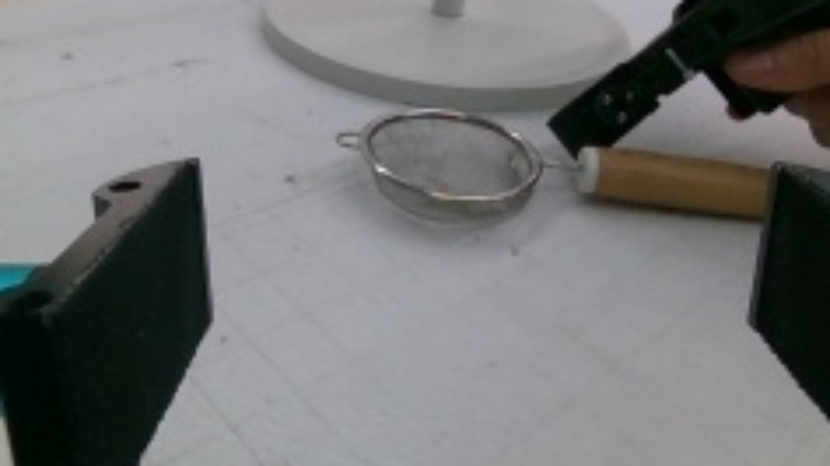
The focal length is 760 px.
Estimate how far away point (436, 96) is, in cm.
35.7
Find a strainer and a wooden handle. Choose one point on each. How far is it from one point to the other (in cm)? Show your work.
Strainer: at (457, 166), depth ≈ 30.5 cm
Wooden handle: at (712, 187), depth ≈ 29.5 cm
Gap across the image ≈ 9.9 cm
Depth gap = 30.5 − 29.5 = 1.0 cm
Straight-line distance = √(gap across the image² + depth gap²) = √(9.9² + 1.0²) = 10.0 cm
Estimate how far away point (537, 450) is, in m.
0.195
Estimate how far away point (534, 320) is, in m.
0.238
